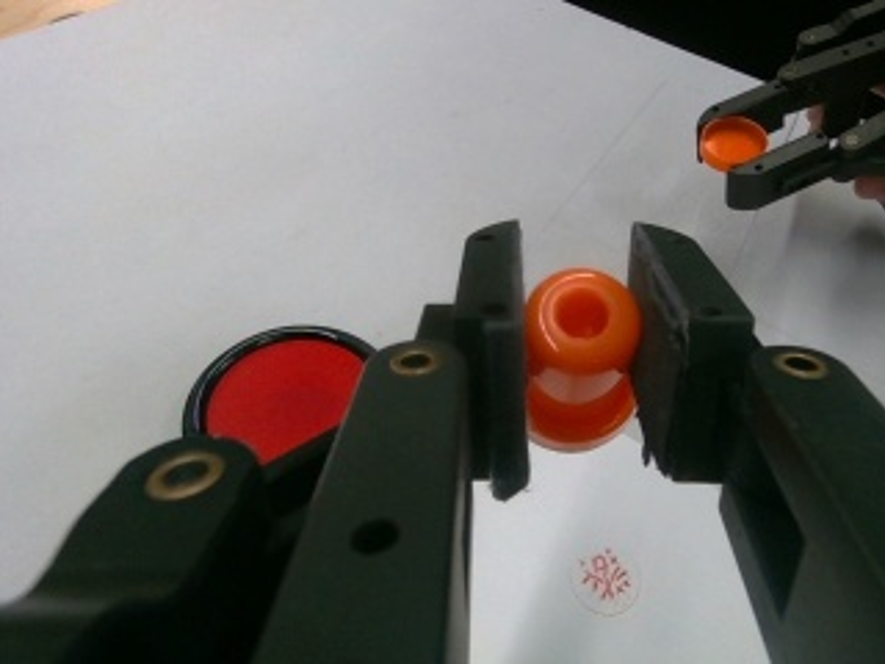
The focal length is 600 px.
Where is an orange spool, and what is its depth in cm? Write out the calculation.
Position in the image: (579, 308)
Edges: (583, 269), (583, 449)
Span in the image = 449 - 269 = 180 px
Real span ≈ 3.1 cm
Distance = focal length · real span / span in the image = 600 · 3.1 / 180 = 10.3 cm
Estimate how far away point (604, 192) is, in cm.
32.5
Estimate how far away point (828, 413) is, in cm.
6.4
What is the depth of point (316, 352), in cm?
21.3
